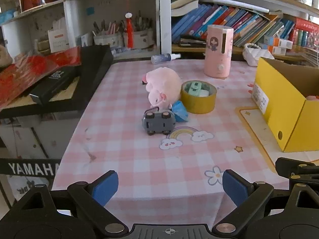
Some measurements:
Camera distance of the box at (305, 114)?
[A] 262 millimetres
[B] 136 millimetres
A
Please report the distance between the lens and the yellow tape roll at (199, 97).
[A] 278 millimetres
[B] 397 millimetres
B
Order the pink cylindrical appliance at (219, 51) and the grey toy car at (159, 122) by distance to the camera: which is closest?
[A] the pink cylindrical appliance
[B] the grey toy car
B
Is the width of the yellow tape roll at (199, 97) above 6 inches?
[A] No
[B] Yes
A
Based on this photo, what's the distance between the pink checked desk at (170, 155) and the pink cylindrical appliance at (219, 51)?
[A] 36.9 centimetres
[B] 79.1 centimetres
A
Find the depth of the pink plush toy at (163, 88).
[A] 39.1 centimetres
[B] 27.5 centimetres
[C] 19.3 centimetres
A
